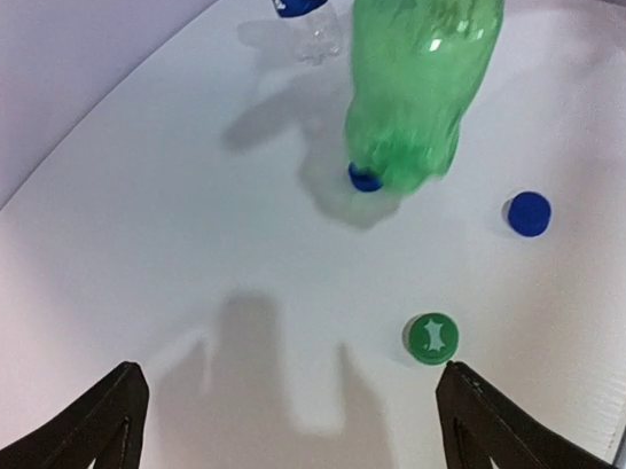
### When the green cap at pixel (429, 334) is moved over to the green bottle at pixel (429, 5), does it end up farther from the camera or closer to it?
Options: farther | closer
closer

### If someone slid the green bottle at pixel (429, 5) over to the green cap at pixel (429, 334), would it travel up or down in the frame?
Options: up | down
down

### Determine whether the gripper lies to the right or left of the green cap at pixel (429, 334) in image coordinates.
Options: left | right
left

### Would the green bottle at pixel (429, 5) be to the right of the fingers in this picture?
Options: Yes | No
Yes

